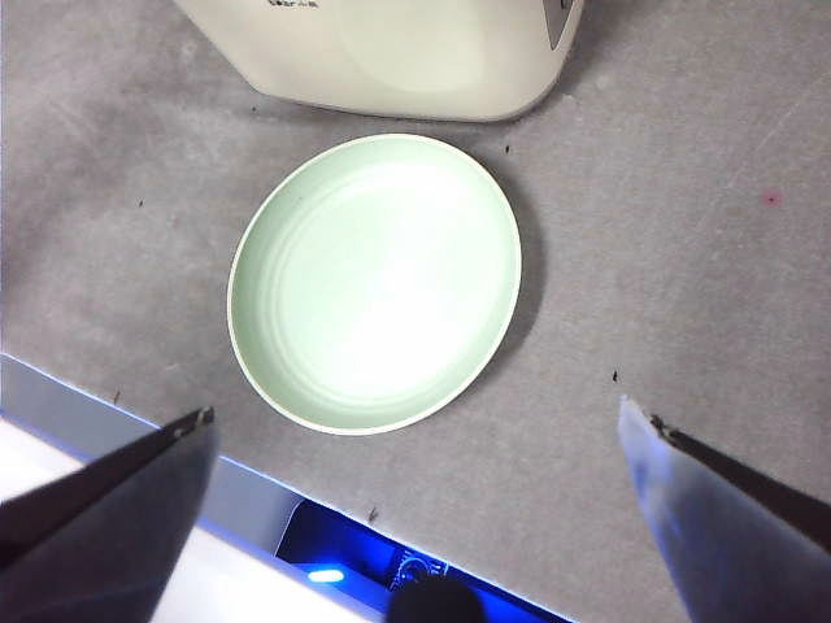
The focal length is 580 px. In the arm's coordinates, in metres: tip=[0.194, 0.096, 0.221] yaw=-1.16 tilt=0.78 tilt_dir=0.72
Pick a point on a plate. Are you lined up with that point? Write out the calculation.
Plate: at (375, 279)
Going straight down, the gripper lands at: (530, 489)
Error right in the image ≈ -0.092 m
Error up in the image ≈ 0.132 m
Image right, in the arm's axes = (cos(yaw), sin(yaw)) = (cos(-1.16), sin(-1.16)) = (0.399, -0.917)
Image up, in the arm's axes = (-sin(yaw), cos(yaw)) = (0.917, 0.399)
Move = error right * image right + error up * image up = -0.092 * (0.399, -0.917) + 0.132 * (0.917, 0.399) = (0.084, 0.137) m
New position = tip + move = (0.194, 0.096) + (0.084, 0.137) = (0.278, 0.233) m
Distance to move = sqrt(0.084^2 + 0.137^2) = 0.161 m
Lined up (within 0.02 m)? 0.161 >= 0.02, so no
